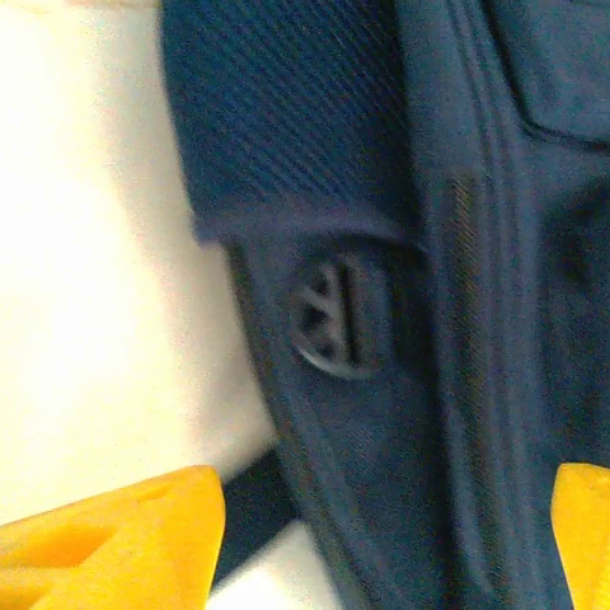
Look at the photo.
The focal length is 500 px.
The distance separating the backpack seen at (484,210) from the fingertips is 62 millimeters.
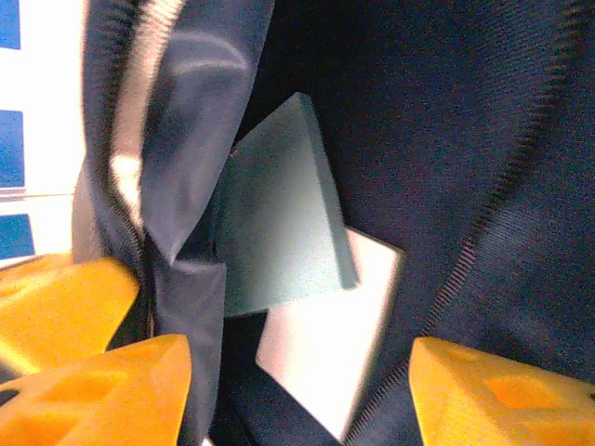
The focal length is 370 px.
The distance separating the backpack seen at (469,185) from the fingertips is 69 millimeters.
